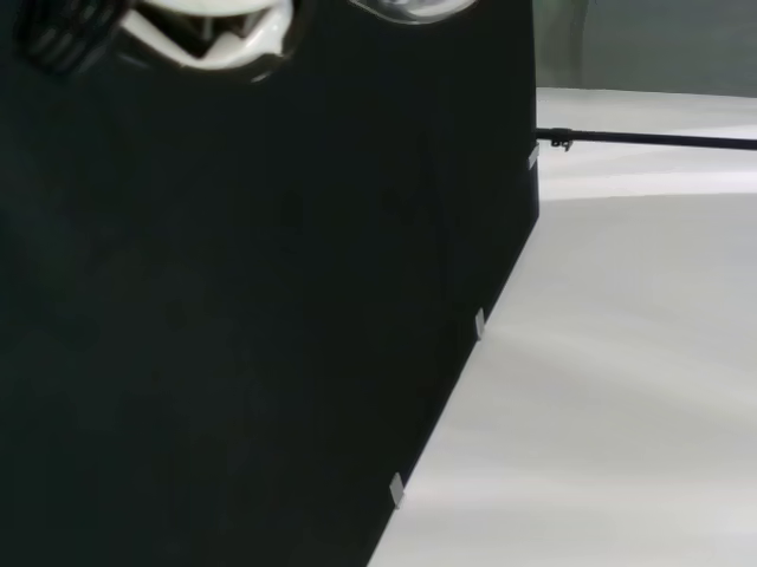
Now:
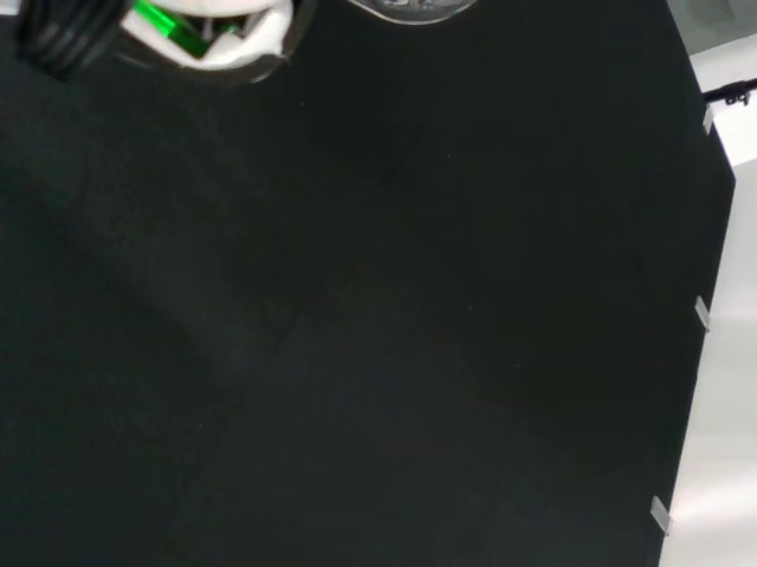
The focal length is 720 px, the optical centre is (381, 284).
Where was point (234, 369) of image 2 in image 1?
[47, 276]
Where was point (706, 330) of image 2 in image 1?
[478, 338]
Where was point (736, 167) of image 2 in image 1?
[542, 203]
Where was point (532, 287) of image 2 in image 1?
[351, 266]
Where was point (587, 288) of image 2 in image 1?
[396, 278]
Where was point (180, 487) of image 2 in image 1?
out of view
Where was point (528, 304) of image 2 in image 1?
[343, 280]
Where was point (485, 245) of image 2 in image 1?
[322, 216]
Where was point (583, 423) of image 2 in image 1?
[358, 397]
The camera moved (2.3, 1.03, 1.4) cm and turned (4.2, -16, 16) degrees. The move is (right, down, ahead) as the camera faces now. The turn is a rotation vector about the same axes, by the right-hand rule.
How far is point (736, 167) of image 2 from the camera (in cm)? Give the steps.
Match in image 1: (542, 203)
Lens distortion: small
Without the rotation = (542, 203) rotated by (-4.2, 16, -16) degrees = (743, 175)
Shift in y = 175 − 167 = 8 px, too small to triangulate
Estimated depth ≈ 101.8 cm
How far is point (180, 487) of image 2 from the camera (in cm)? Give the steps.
Match in image 1: out of view, so can't triangulate
Estimated depth ≈ 33.0 cm
